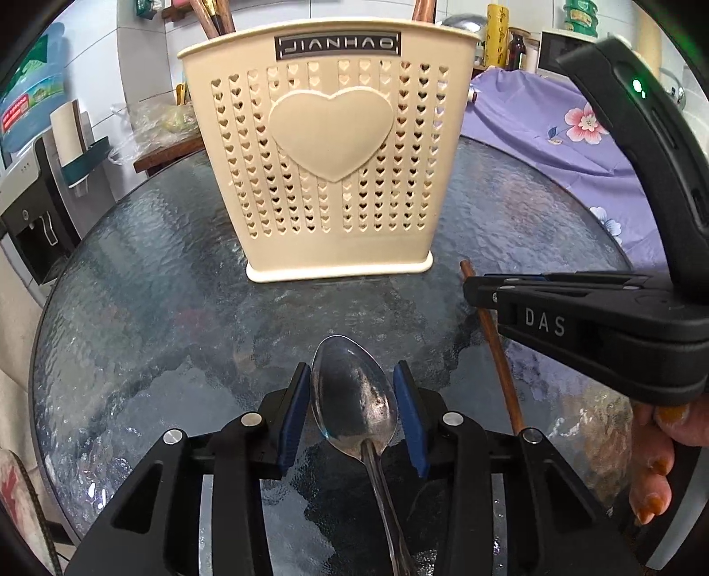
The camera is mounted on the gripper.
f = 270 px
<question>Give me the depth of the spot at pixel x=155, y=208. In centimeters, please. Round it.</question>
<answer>28 cm</answer>
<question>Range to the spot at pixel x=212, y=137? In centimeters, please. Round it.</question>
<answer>10 cm</answer>
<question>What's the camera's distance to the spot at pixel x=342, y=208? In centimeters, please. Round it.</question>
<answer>15 cm</answer>
